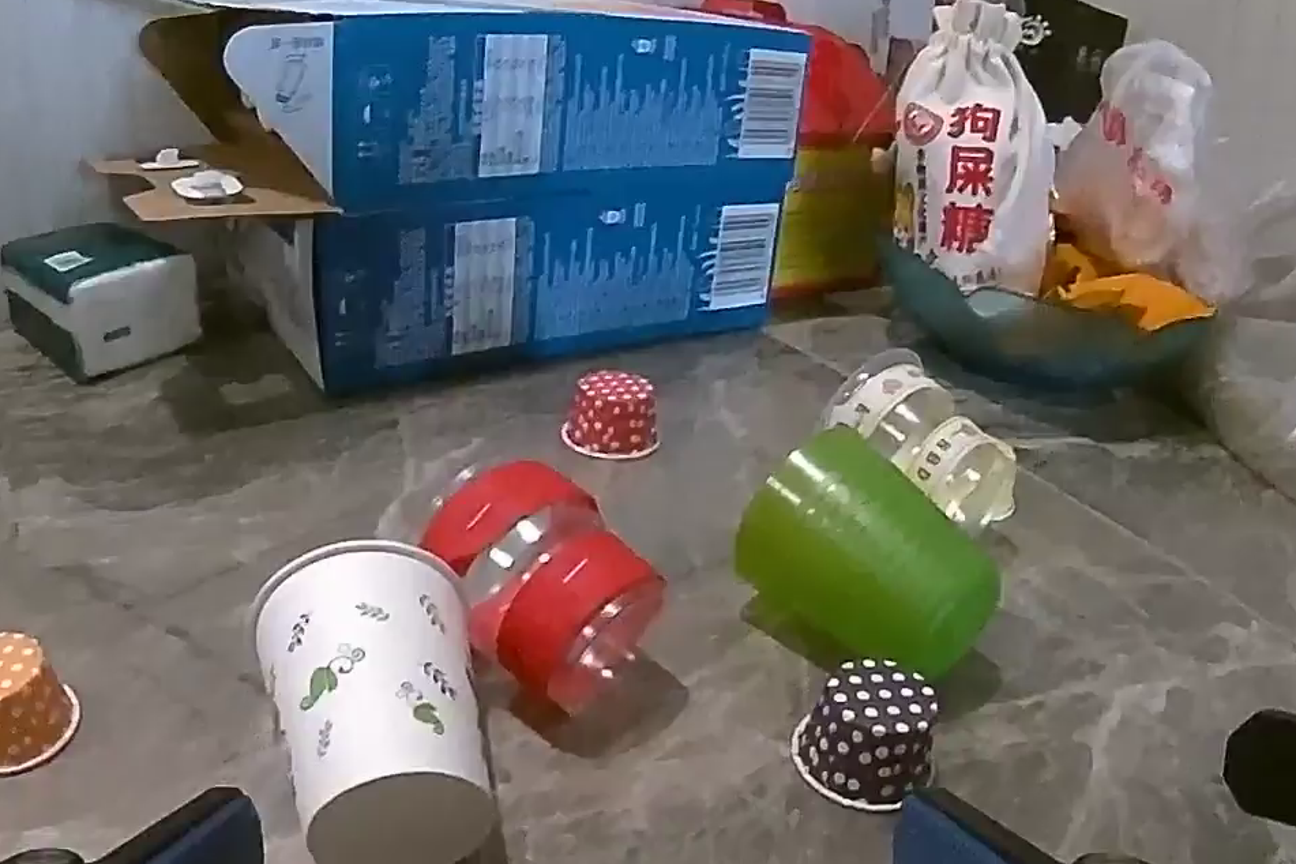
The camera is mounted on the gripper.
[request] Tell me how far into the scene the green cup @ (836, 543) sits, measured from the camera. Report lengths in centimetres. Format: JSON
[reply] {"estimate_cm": 34.5}
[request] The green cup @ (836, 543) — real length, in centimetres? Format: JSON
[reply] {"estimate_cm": 9.5}
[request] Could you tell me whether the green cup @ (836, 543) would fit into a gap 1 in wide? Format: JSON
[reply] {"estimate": false}
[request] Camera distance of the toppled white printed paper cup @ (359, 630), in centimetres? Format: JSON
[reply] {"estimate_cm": 27.5}
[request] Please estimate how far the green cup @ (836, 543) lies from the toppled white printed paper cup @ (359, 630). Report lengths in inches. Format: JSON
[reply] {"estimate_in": 6.6}
